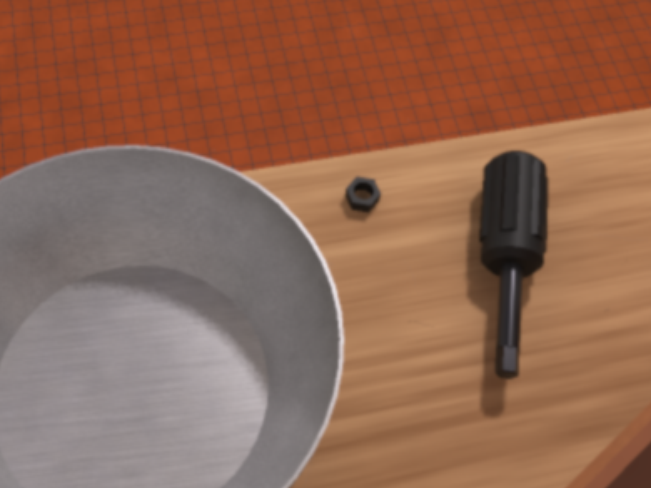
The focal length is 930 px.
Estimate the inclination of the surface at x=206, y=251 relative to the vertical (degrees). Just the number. 37
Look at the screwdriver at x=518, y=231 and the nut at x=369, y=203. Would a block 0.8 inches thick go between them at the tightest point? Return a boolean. true
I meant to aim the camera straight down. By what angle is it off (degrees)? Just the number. 28
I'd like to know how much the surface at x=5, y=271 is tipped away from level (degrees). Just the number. 57
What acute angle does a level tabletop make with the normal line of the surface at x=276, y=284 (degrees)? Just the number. 32
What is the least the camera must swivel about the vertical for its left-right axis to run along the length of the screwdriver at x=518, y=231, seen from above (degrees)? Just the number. 82
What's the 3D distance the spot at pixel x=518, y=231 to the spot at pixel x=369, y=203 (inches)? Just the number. 2.5
